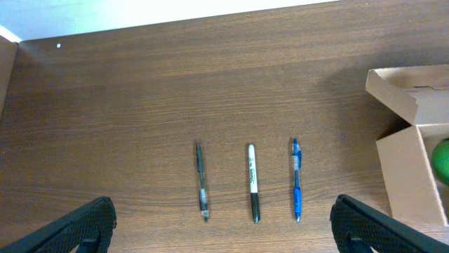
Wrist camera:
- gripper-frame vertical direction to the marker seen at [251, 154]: down
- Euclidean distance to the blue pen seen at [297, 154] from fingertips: 34.5 centimeters
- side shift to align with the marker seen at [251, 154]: 4.8 centimeters right
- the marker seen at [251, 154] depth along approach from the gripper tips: 28.5 centimeters
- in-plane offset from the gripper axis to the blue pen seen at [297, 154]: 13.1 centimeters right and 15.4 centimeters down
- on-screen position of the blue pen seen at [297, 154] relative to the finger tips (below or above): above
